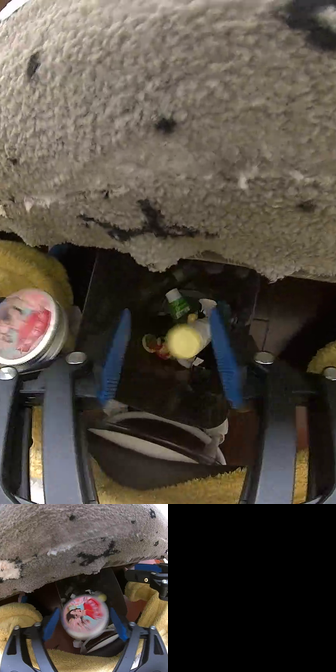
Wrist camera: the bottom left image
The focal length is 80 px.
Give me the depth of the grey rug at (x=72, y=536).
Close to 8.5 centimeters.
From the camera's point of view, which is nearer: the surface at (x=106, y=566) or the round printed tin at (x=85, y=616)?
The round printed tin at (x=85, y=616) is nearer.
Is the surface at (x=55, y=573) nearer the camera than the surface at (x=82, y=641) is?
yes
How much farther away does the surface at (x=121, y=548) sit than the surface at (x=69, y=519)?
7.7 centimeters, approximately.
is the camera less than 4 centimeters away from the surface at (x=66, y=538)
no
